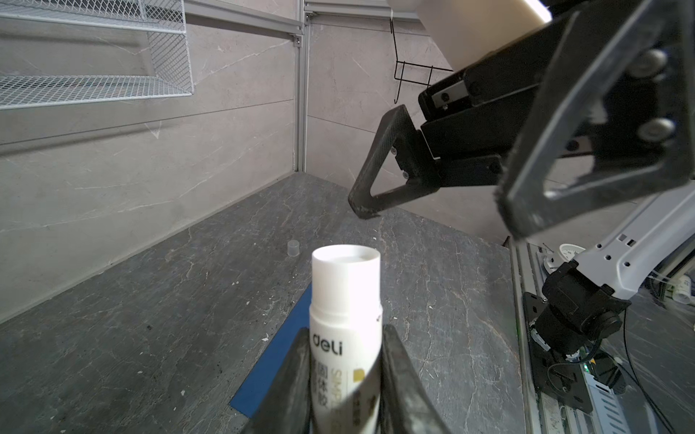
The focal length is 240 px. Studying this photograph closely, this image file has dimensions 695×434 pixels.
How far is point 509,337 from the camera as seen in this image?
1.424 feet

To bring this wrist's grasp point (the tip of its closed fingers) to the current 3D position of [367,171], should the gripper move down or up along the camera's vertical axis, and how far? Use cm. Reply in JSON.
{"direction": "up", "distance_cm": 7.1}

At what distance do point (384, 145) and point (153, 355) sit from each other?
0.423 metres

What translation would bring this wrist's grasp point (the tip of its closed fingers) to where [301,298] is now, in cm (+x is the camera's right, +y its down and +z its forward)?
(-8.3, 11.0, 35.3)

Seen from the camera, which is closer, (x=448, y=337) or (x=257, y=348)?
(x=257, y=348)

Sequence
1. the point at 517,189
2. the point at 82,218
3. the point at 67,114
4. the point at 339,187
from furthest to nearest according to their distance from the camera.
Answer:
1. the point at 339,187
2. the point at 82,218
3. the point at 67,114
4. the point at 517,189

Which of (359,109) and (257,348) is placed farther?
(359,109)

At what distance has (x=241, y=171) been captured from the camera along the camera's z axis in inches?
27.94

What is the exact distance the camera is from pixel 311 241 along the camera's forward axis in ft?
1.916

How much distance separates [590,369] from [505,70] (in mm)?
537

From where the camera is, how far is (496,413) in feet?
1.100

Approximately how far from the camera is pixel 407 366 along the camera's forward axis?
0.075 metres

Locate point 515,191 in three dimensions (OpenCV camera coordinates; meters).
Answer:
(0.047, -0.004, 0.068)

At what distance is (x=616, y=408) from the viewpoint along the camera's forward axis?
357 mm

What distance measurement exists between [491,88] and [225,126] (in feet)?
2.108

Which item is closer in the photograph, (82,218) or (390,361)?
(390,361)

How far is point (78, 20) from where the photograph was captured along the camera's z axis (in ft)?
0.954

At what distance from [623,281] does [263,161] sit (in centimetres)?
81.3

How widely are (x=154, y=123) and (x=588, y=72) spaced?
621 millimetres

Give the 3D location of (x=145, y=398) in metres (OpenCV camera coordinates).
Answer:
(-0.252, 0.226, 0.304)

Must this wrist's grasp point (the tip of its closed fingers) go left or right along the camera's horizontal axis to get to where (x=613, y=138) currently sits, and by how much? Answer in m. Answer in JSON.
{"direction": "right", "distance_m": 0.097}

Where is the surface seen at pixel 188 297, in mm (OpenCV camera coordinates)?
(-277, 150, 424)

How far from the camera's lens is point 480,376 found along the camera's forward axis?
1.226 feet

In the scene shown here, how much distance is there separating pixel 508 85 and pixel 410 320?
407 millimetres

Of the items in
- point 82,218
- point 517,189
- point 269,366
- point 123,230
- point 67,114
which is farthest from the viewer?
point 123,230

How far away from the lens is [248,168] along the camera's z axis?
2.386 feet

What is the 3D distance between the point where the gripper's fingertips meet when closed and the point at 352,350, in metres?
0.023
